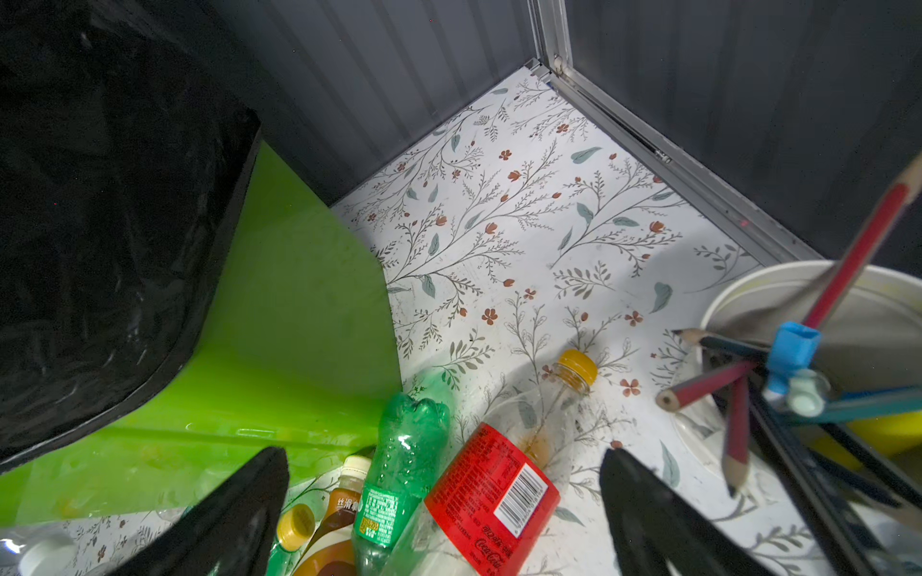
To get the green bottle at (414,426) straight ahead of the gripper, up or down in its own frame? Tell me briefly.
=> It's down in the gripper's frame.
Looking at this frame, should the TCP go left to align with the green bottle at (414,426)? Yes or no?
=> Yes
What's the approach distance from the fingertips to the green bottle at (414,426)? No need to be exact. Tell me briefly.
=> Something like 0.12 m.
